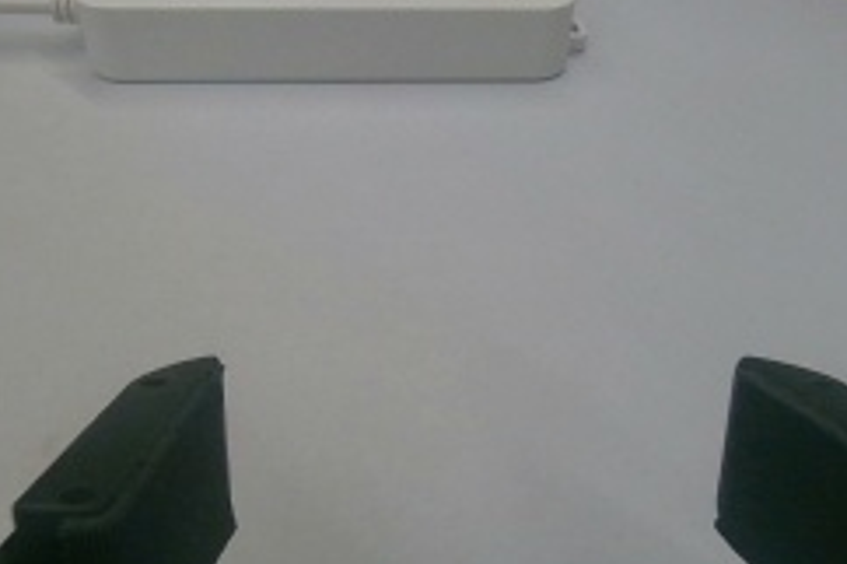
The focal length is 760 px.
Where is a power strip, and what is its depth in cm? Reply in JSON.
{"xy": [194, 12], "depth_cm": 29.5}
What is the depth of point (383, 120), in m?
0.299
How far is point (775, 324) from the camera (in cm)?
22.9
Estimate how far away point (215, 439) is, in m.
0.092
